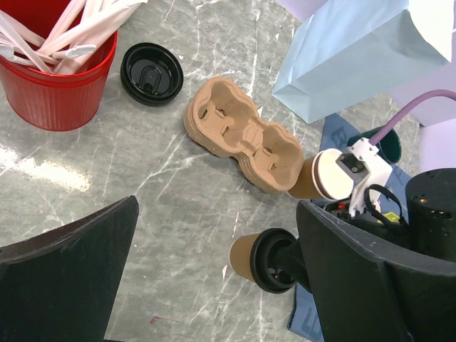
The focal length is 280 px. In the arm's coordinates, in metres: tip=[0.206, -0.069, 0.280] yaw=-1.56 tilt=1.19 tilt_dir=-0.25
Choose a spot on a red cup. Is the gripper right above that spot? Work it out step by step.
Red cup: at (54, 102)
Where the gripper would land: (114, 224)
Offset right in the image ≈ -0.087 m
Offset up in the image ≈ 0.113 m
Image right, in the arm's axes = (cos(yaw), sin(yaw)) = (cos(-1.56), sin(-1.56)) = (0.011, -1.000)
Image up, in the arm's axes = (-sin(yaw), cos(yaw)) = (1.000, 0.011)
Move = offset right * image right + offset up * image up = -0.087 * (0.011, -1.000) + 0.113 * (1.000, 0.011) = (0.112, 0.088) m
Target = tip + move = (0.206, -0.069) + (0.112, 0.088) = (0.318, 0.019) m
Length of the move = sqrt(0.112^2 + 0.088^2) = 0.142 m
Lined up (within 0.02 m)? 0.142 >= 0.02, so no
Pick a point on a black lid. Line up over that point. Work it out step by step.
Black lid: at (151, 70)
Where the gripper would land: (114, 224)
Offset right in the image ≈ 0.024 m
Offset up in the image ≈ 0.228 m
Image right, in the arm's axes = (cos(yaw), sin(yaw)) = (cos(-1.56), sin(-1.56)) = (0.011, -1.000)
Image up, in the arm's axes = (-sin(yaw), cos(yaw)) = (1.000, 0.011)
Move = offset right * image right + offset up * image up = 0.024 * (0.011, -1.000) + 0.228 * (1.000, 0.011) = (0.228, -0.021) m
Target = tip + move = (0.206, -0.069) + (0.228, -0.021) = (0.434, -0.090) m
Length of the move = sqrt(0.228^2 + (-0.021)^2) = 0.229 m
Lined up already (within 0.02 m)? 0.229 >= 0.02, so no
